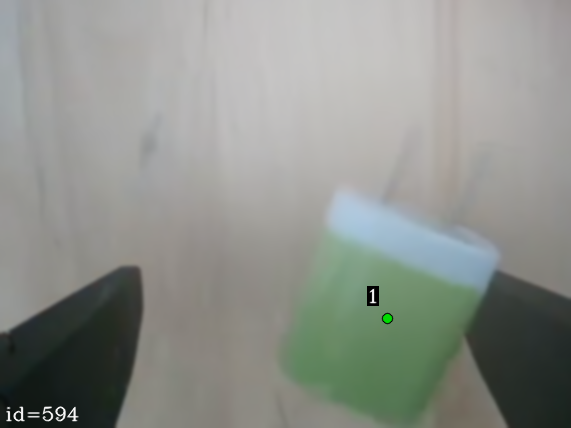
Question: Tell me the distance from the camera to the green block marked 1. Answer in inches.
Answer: 3.4 inches

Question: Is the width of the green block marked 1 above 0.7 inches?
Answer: yes

